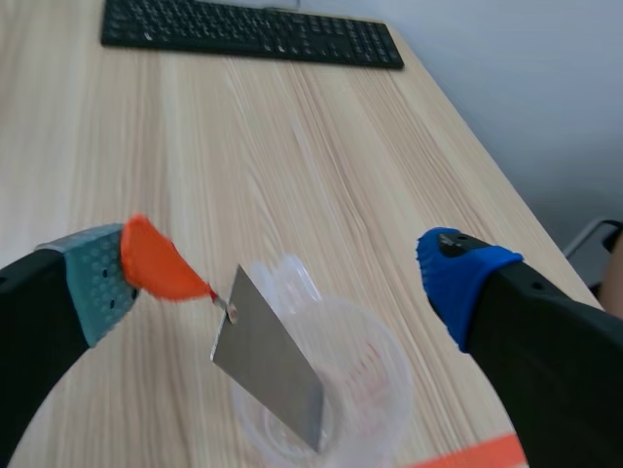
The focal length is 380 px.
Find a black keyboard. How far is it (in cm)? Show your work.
Location: (248, 29)
Edges: (102, 19), (393, 43)
Span in pixels = √((393 − 102)² + (43 − 19)²) = 292 px
Actual span ≈ 40.7 cm
Depth = focal length × actual span ÷ span in pixels = 380 × 40.7 ÷ 292 = 53.0 cm
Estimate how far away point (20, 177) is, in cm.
32.5
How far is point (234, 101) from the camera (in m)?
0.447
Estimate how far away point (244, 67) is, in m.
0.493
